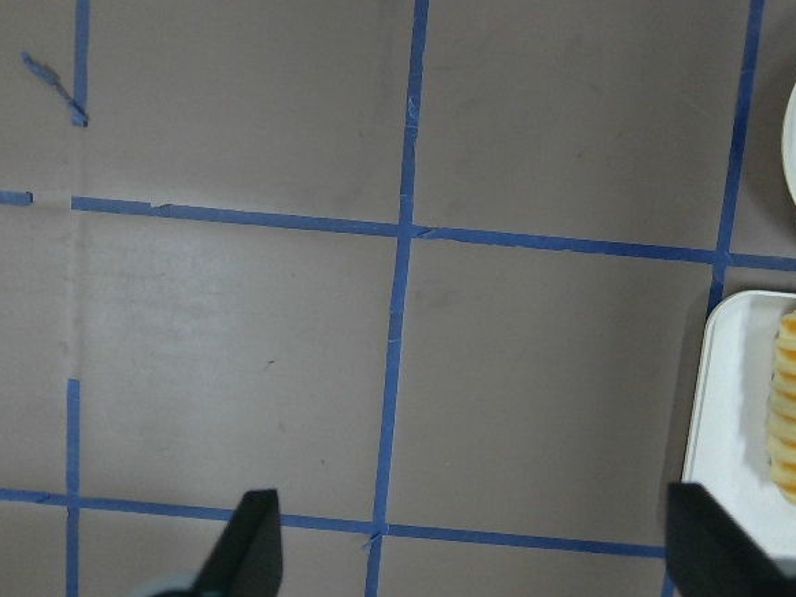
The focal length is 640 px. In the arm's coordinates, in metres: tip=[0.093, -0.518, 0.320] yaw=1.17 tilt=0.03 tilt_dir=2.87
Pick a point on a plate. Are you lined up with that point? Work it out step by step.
Plate: at (728, 462)
Spot straight below the gripper: (443, 318)
Error right in the picture ≈ 0.219 m
Error up in the picture ≈ -0.118 m
Picture right, in the arm's axes = (cos(yaw), sin(yaw)) = (cos(1.17), sin(1.17)) = (0.390, 0.921)
Picture up, in the arm's axes = (-sin(yaw), cos(yaw)) = (-0.921, 0.390)
Move = error right · picture right + error up · picture up = 0.219 · (0.390, 0.921) + (-0.118) · (-0.921, 0.390) = (0.194, 0.156) m
New position = tip + move = (0.093, -0.518) + (0.194, 0.156) = (0.287, -0.362) m
Distance to move = √(0.194² + 0.156²) = 0.249 m
Lined up (within 0.02 m)? 0.249 ≥ 0.02, so no
